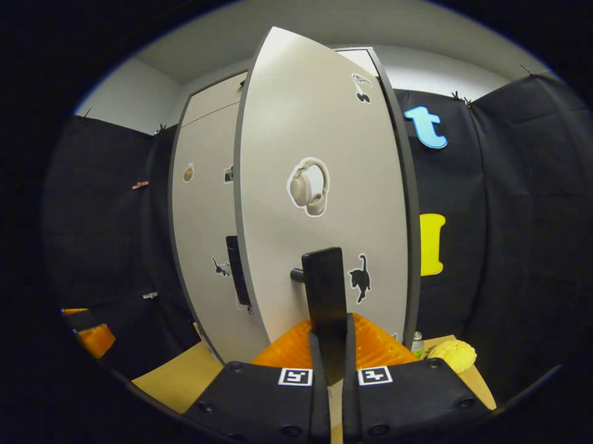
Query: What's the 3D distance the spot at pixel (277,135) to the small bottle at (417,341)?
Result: 32.6cm
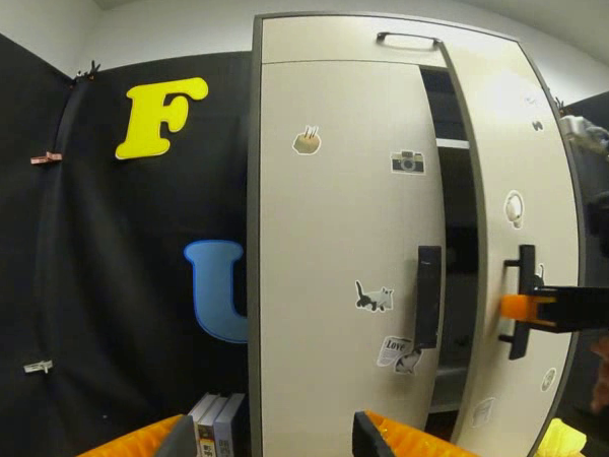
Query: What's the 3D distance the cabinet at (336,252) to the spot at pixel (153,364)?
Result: 70.5cm
